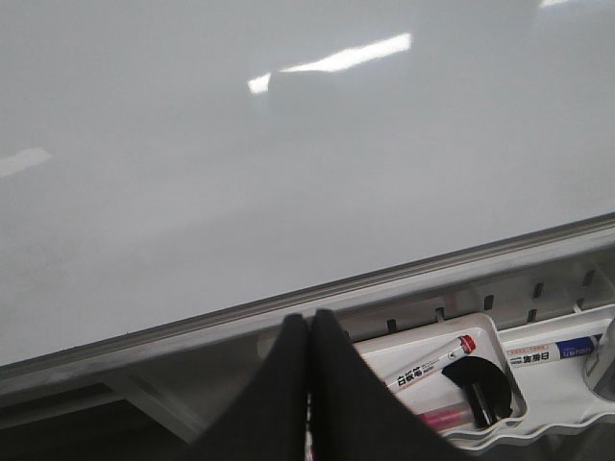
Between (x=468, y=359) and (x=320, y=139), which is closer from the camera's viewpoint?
(x=320, y=139)

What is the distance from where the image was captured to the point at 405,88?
0.245m

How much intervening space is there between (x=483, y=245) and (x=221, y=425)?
23.2cm

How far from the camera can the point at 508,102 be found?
247mm

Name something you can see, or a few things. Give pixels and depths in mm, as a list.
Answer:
- red-capped marker (432,362): 397 mm
- tray (480,330): 404 mm

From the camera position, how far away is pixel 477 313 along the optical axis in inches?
15.67

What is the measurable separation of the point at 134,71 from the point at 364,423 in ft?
0.745

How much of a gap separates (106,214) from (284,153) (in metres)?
0.106

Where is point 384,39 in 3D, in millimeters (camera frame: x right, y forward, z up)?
(37, 238, 91)

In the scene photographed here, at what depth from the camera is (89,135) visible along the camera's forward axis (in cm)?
25.3

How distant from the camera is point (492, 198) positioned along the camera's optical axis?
0.263 metres

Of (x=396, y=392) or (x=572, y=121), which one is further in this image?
(x=396, y=392)

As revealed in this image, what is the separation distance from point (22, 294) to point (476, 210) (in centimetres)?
26.8

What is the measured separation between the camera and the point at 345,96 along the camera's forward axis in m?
0.246

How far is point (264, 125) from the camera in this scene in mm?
250

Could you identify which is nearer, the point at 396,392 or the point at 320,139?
the point at 320,139

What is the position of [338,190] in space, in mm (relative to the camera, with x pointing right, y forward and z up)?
(15, 261, 17)

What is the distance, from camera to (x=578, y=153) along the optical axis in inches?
10.07
